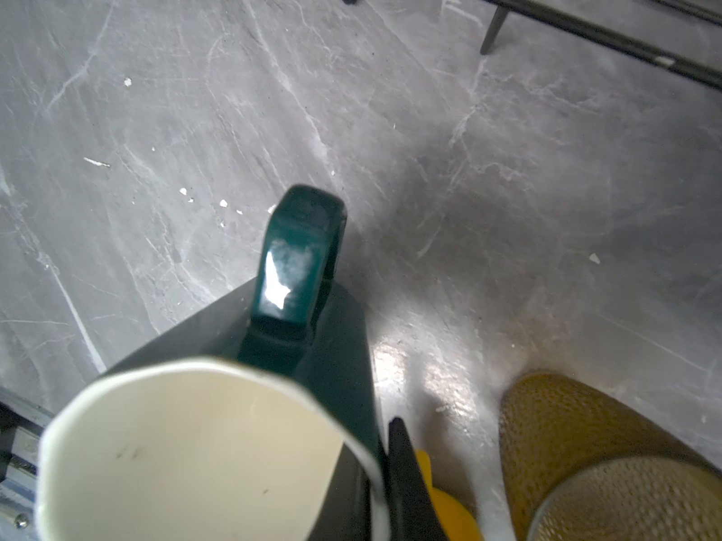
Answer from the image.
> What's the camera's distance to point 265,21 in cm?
16.9 cm.
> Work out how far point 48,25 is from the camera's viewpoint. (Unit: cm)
19.1 cm.
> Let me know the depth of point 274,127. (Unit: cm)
17.6 cm.
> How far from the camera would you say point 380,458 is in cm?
6.9 cm.
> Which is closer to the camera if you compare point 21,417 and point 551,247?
Point 551,247.
